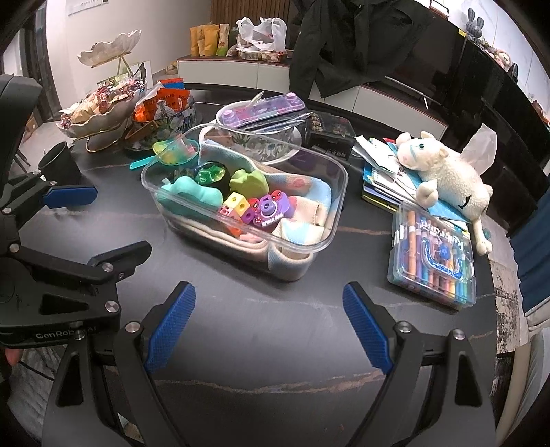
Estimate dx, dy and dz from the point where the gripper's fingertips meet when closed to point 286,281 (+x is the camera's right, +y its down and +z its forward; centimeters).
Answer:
(2.0, 3.6, 13.0)

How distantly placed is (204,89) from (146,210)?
4.668 feet

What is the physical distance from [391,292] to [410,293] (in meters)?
0.040

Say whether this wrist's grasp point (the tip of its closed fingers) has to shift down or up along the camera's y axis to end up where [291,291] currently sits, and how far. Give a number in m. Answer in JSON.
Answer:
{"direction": "down", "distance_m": 0.048}

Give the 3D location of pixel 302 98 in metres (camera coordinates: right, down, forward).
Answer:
(0.205, -0.779, 1.133)

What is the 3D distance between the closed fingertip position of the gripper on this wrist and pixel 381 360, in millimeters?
82

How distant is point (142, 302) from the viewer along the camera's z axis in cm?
22.1

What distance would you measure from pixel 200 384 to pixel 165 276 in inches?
5.64

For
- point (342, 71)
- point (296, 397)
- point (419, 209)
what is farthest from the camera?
point (342, 71)

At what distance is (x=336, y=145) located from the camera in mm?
371

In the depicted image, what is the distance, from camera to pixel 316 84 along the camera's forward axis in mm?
1055

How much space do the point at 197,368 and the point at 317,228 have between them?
0.716ft

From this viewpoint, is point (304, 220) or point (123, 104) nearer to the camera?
point (304, 220)

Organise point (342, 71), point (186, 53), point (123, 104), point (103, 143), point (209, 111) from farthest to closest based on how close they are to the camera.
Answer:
point (186, 53), point (342, 71), point (209, 111), point (103, 143), point (123, 104)

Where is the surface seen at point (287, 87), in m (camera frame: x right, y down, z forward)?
(0.113, -0.869, 1.147)

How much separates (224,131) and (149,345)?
330 mm

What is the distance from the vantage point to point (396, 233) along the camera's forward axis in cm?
29.1

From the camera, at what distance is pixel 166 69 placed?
195.9cm

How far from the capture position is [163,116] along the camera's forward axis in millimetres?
343

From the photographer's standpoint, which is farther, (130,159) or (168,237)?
(130,159)

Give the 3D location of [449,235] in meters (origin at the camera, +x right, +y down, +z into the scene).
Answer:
(0.317, 0.021, 0.271)

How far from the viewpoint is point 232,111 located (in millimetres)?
350

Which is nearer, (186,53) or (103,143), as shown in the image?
(103,143)

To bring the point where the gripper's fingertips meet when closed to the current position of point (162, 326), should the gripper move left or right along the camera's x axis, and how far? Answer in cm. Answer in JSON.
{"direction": "left", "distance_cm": 4.6}

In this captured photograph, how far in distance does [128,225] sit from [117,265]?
8.93 inches

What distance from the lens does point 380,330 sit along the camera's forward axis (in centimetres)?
7.0

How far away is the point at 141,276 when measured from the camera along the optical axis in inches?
9.46
